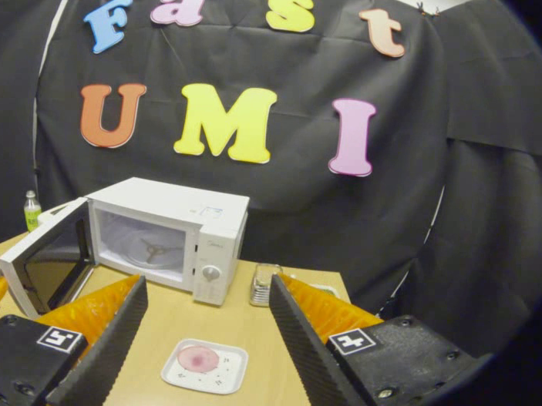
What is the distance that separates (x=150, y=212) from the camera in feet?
1.71

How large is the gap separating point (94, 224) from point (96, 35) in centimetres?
87.9

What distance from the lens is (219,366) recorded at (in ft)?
1.27

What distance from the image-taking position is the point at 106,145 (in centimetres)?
76.3

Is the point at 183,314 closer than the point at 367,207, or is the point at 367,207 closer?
the point at 183,314

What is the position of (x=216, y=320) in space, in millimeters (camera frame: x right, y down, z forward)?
(-111, 321, 525)

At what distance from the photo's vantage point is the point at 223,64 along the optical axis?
2.610ft

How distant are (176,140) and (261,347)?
31.99 inches

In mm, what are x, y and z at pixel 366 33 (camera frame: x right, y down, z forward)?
(472, -758, 750)

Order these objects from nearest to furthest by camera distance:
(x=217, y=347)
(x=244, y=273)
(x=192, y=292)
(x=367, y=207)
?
1. (x=217, y=347)
2. (x=192, y=292)
3. (x=244, y=273)
4. (x=367, y=207)

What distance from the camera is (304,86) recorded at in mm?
826

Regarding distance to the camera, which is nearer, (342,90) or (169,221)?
(169,221)

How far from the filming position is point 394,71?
785 millimetres

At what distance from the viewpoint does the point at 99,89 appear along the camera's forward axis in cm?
68.5

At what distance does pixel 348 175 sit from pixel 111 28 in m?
1.16

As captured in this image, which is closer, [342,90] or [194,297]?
[194,297]

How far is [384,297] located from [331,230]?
54.5 cm

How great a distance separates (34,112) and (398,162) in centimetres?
153.6

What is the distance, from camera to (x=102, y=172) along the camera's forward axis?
2.660ft

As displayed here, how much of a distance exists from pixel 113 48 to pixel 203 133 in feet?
1.84

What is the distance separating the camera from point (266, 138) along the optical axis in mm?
872

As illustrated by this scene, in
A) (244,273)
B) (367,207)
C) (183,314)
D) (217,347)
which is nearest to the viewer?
(217,347)

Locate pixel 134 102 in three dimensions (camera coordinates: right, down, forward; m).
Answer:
(-0.485, -0.426, 0.738)
